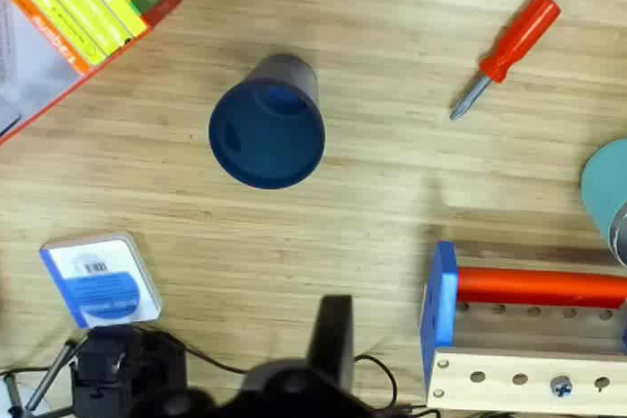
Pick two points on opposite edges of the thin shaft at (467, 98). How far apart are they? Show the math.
Actual span: about 5.1 cm
Endpoints: (451, 119), (486, 76)
Span in pixels = sqrt((486 - 451)^2 + (119 - 76)^2) = 55 px
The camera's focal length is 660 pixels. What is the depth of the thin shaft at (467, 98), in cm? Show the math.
Depth = focal length * actual span / span in pixels = 660 * 5.1 / 55 = 61.2 cm
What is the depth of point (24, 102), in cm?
58.1
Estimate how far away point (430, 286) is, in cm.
69.5
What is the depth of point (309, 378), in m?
0.115
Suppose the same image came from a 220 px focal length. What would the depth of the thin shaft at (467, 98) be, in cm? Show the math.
Depth = focal length * actual span / span in pixels = 220 * 5.1 / 55 = 20.4 cm
